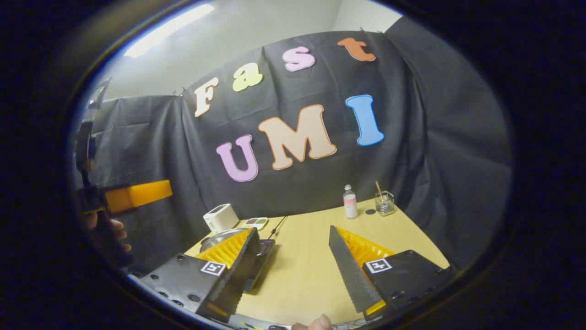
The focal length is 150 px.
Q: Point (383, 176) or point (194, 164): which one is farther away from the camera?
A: Point (194, 164).
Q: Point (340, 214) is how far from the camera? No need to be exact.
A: 71 cm.
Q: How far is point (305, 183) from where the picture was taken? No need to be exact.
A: 84 cm.
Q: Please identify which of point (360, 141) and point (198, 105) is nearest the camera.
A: Point (360, 141).
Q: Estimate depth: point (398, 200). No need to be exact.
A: 74 cm.
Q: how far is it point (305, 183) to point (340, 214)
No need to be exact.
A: 28 cm.
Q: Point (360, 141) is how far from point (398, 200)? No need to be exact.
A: 50 cm.
